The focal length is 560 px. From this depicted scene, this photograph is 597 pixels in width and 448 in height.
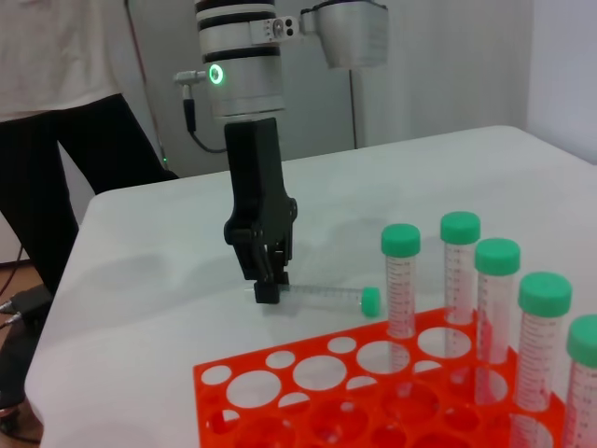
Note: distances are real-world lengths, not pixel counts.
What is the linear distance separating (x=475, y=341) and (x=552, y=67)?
556mm

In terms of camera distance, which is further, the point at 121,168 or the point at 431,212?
the point at 121,168

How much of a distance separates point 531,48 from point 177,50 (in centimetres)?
124.8

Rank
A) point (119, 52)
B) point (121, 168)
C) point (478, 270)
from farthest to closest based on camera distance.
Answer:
point (119, 52)
point (121, 168)
point (478, 270)

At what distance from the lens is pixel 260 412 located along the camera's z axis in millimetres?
319

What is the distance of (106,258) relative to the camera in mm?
607

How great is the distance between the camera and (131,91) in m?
1.83

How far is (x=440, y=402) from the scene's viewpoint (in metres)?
0.31

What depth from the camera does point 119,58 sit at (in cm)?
177.6

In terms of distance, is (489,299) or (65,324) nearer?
(489,299)

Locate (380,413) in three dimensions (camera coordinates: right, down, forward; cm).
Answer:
(4.1, 10.2, 31.0)

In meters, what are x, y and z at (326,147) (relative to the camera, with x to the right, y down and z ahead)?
(0.079, -0.276, 1.997)

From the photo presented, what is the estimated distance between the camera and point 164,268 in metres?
0.58

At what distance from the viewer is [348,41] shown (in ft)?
1.32

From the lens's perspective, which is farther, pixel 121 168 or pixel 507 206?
pixel 121 168

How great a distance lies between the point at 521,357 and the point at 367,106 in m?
1.57

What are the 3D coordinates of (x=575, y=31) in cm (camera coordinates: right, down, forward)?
(33.2, -23.9, 70.0)

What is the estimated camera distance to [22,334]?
175.1cm

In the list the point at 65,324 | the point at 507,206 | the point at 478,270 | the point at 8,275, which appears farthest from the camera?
the point at 8,275

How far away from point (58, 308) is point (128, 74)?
1.43 metres

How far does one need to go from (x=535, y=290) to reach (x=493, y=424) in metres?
0.08

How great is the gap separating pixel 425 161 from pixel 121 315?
0.48 metres

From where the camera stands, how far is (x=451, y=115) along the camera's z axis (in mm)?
1289
